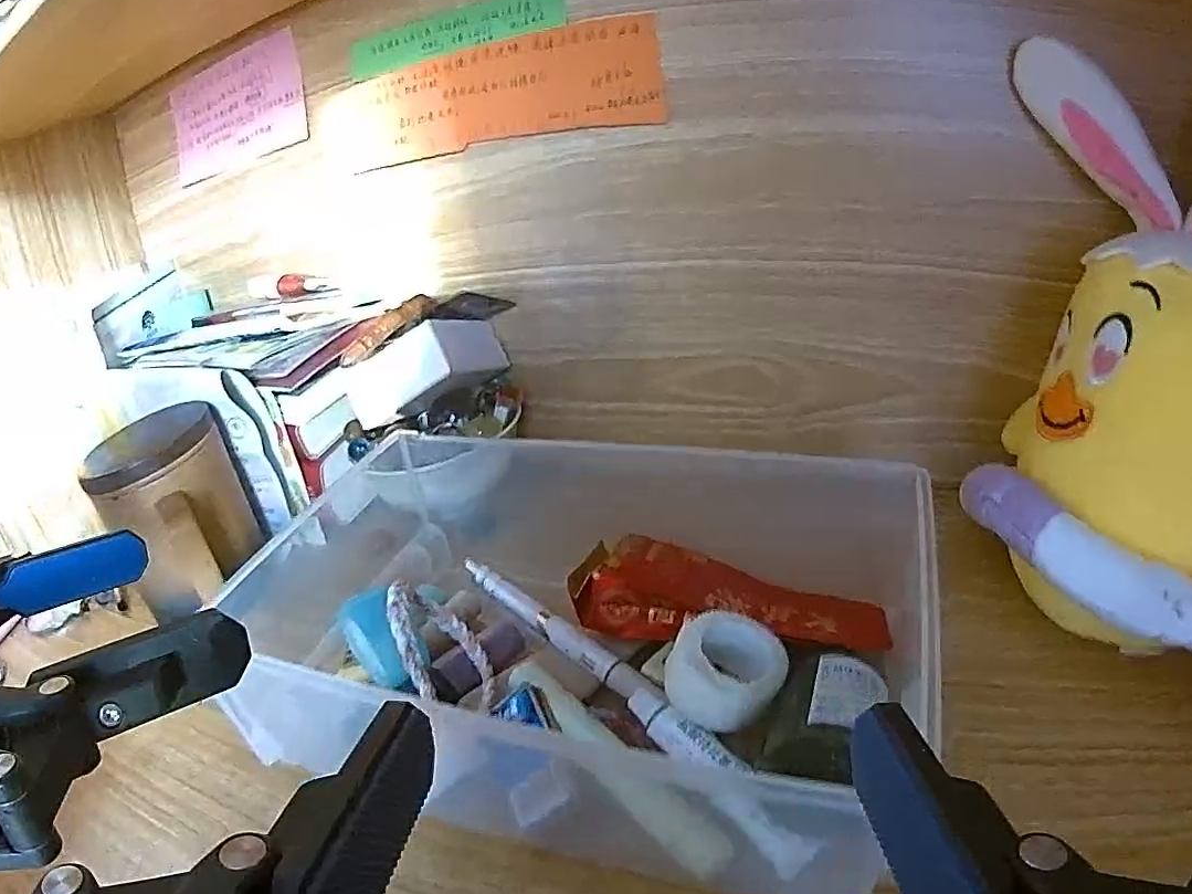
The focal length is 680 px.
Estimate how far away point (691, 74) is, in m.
0.288
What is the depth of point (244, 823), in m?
0.232
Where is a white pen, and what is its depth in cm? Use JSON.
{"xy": [575, 642], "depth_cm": 26.8}
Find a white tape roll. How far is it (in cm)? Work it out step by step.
Pixel: (726, 670)
Endpoints: (693, 722), (753, 620)
Apparent size = √((753 - 693)² + (722 - 620)²) = 118 px
Actual size ≈ 4.1 cm
Distance = focal length × actual size / apparent size = 680 × 4.1 / 118 = 23.6 cm
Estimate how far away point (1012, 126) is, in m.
0.252
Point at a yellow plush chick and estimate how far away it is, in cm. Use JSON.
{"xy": [1171, 471], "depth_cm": 18.4}
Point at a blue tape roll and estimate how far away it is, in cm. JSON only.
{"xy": [372, 631], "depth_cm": 23.7}
